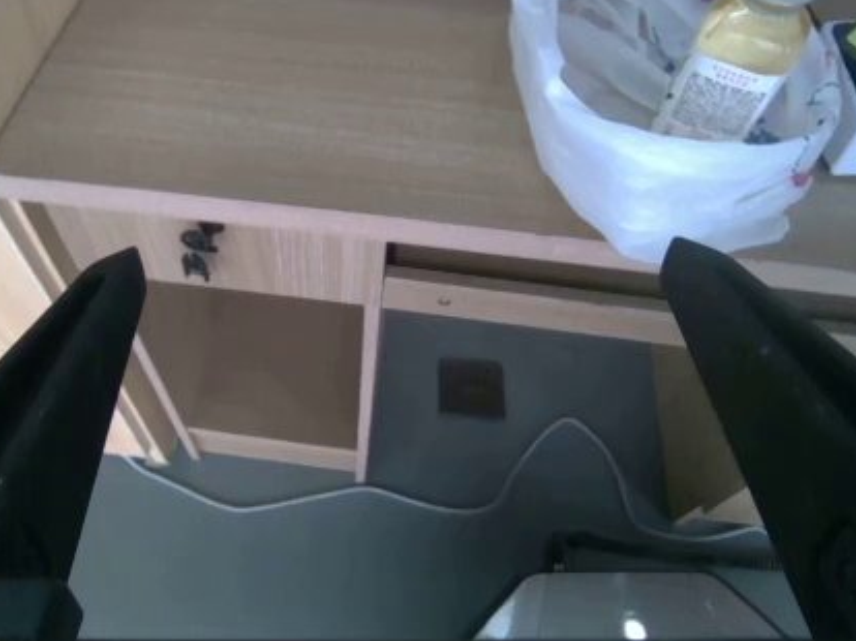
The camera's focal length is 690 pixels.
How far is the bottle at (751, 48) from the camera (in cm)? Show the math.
Real size ≈ 5.7 cm
Edge pixels: (704, 24), (790, 69)
Size in pixels = √((790 - 704)² + (69 - 24)²) = 97 px
Depth = focal length × real size / size in pixels = 690 × 5.7 / 97 = 40.5 cm
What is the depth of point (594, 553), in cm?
104.2
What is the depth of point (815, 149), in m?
0.429
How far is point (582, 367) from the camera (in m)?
1.217
